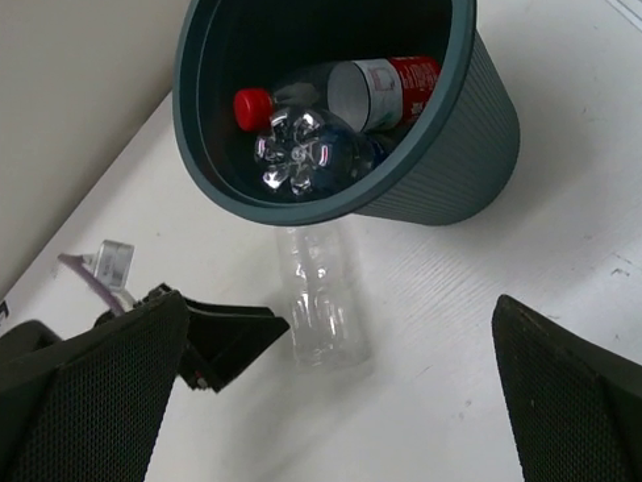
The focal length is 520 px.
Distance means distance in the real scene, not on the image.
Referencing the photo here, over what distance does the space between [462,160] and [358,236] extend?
0.747 ft

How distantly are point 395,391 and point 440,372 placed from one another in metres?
0.055

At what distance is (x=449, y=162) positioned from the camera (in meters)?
0.343

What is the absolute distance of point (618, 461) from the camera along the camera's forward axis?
7.3cm

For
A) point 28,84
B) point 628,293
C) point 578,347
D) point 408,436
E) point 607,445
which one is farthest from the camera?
point 28,84

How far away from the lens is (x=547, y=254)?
0.456 m

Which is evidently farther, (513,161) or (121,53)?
(121,53)

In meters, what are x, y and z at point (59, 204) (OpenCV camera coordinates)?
(-0.426, -0.059, 0.872)

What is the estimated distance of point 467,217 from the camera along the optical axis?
49.9cm

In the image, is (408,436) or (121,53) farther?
(121,53)

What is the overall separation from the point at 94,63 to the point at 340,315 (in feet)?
1.529

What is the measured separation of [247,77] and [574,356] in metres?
0.384

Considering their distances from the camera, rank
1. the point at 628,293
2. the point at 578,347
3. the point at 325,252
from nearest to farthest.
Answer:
the point at 578,347 < the point at 628,293 < the point at 325,252

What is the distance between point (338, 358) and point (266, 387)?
0.110 m

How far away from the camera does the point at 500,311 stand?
0.142 metres

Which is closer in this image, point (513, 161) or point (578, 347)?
point (578, 347)

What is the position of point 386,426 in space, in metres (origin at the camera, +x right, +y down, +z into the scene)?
(0.068, 0.192, 0.530)

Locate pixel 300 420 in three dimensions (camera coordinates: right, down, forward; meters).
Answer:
(-0.023, 0.206, 0.591)

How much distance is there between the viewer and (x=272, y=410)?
24.22 inches

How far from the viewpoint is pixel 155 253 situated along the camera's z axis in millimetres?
762

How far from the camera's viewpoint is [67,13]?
63.2 centimetres

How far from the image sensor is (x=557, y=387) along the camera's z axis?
0.098 meters

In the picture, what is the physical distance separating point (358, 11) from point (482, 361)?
33.4 centimetres
